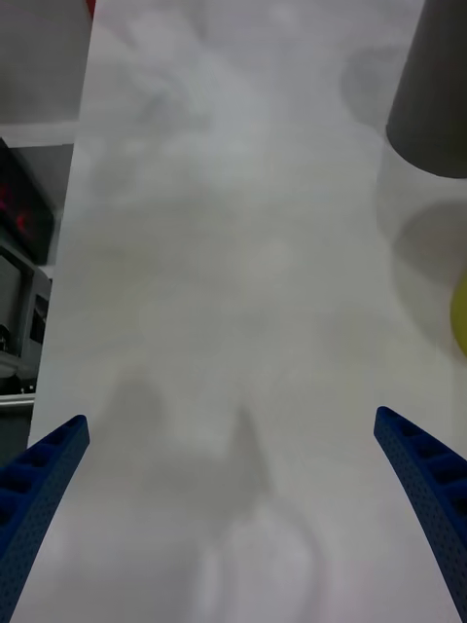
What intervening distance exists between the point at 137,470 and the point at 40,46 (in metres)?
1.12

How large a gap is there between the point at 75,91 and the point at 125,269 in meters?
0.94

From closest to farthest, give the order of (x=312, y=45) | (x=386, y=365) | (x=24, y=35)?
(x=386, y=365), (x=312, y=45), (x=24, y=35)

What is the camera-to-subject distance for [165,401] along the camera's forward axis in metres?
0.36

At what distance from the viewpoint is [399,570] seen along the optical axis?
30.9 cm

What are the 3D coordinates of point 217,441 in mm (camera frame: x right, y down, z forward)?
(-11, 116, 350)

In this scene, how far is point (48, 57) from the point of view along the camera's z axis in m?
1.00

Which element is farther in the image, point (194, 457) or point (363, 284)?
point (363, 284)

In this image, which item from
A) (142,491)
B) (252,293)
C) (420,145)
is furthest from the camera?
(420,145)

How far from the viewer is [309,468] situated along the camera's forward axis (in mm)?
341

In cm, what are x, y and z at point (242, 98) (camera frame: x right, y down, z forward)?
(1.9, -30.9, 54.4)

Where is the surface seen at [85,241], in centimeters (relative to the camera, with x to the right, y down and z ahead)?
(-16.4, -8.2, 43.4)

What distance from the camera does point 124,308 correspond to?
0.40 metres

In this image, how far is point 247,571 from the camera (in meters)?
0.31

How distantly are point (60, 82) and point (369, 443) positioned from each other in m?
1.20

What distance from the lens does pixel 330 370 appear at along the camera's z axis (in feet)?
1.24

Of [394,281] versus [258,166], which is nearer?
[394,281]

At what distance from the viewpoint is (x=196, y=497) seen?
32.9 cm

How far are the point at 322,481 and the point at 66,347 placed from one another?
0.898 ft

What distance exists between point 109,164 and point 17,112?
893mm

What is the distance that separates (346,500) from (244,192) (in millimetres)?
353

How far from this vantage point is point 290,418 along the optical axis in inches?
14.14

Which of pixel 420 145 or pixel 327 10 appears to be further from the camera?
pixel 327 10
